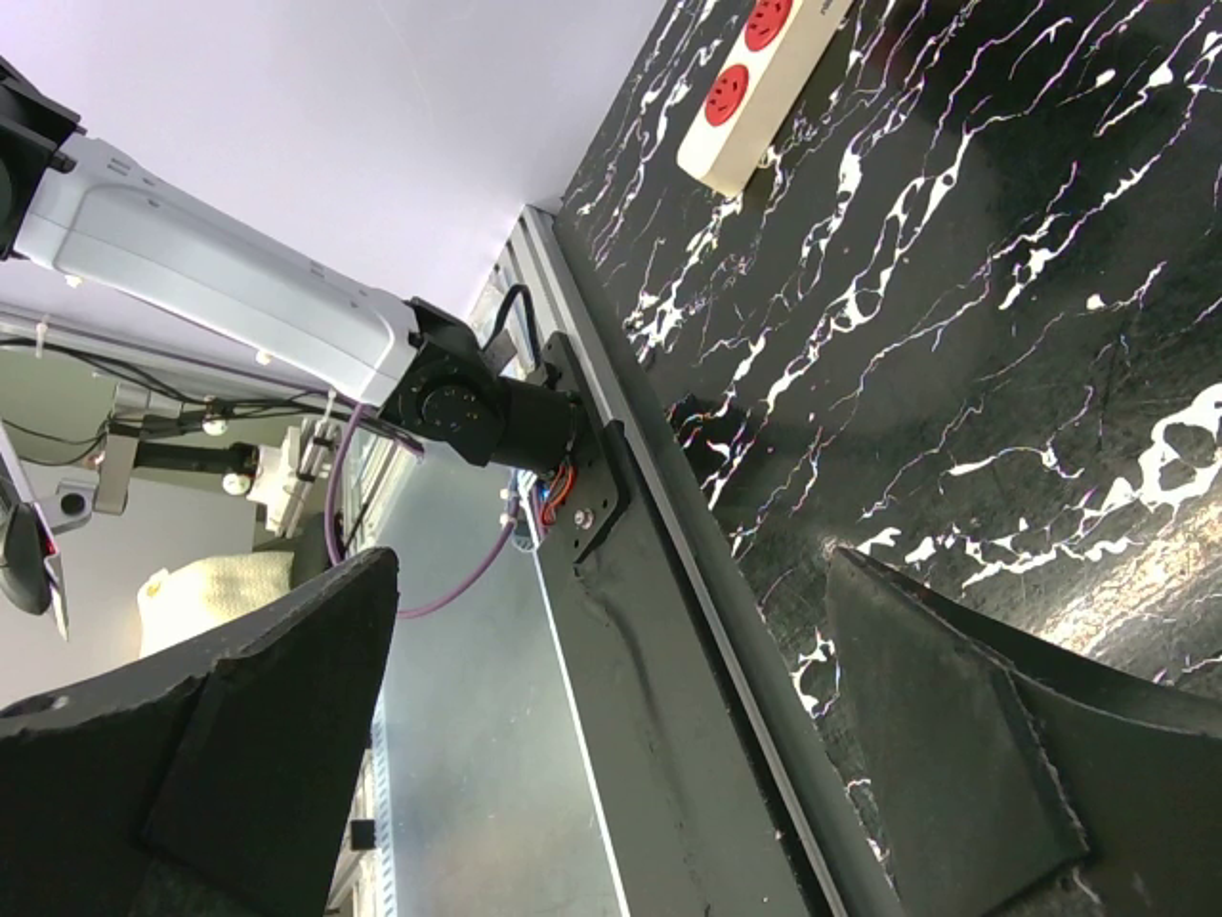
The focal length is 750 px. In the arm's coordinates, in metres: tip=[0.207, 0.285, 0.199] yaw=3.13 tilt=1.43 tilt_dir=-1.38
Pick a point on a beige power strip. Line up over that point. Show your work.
Beige power strip: at (778, 48)
Going straight down, the gripper lands at: (1073, 666)
Offset right in the picture ≈ -0.050 m
Offset up in the picture ≈ 0.341 m
Picture right, in the arm's axes = (cos(yaw), sin(yaw)) = (cos(3.13), sin(3.13)) = (-1.000, 0.012)
Picture up, in the arm's axes = (-sin(yaw), cos(yaw)) = (-0.012, -1.000)
Move = offset right * picture right + offset up * picture up = -0.050 * (-1.000, 0.012) + 0.341 * (-0.012, -1.000) = (0.046, -0.342) m
Target = tip + move = (0.207, 0.285) + (0.046, -0.342) = (0.253, -0.057) m
Length of the move = sqrt(0.046^2 + (-0.342)^2) = 0.345 m
Already lined up (within 0.02 m)? 0.345 >= 0.02, so no
